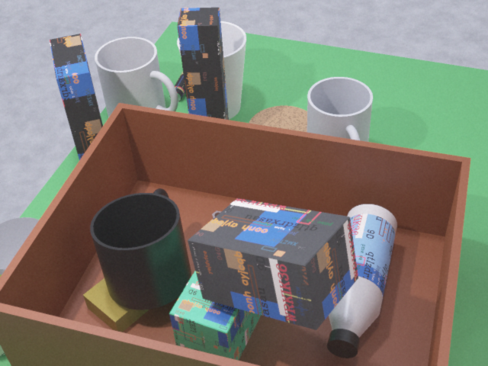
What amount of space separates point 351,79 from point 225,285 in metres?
0.36

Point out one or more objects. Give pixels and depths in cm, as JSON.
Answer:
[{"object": "mug", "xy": [146, 264], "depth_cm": 68.0}]

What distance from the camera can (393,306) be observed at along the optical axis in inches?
29.27

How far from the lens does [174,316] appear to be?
663mm

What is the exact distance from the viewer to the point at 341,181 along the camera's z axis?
79.7cm

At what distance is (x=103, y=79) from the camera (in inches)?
36.53

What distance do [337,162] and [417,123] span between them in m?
0.23

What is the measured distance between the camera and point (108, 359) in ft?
2.04

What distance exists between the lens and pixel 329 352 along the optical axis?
2.322 ft

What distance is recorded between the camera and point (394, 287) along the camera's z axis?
76.2 centimetres

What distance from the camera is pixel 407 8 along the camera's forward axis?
113.80 inches

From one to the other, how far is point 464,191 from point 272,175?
0.736 feet

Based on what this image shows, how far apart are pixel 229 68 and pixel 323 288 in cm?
41.3

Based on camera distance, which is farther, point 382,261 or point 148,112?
point 148,112

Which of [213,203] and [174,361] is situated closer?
[174,361]

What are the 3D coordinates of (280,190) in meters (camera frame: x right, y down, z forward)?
(0.044, 0.009, 0.836)

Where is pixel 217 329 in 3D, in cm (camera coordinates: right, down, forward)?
(-2.4, 13.5, 64.7)

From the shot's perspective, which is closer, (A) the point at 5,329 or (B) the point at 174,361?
(B) the point at 174,361
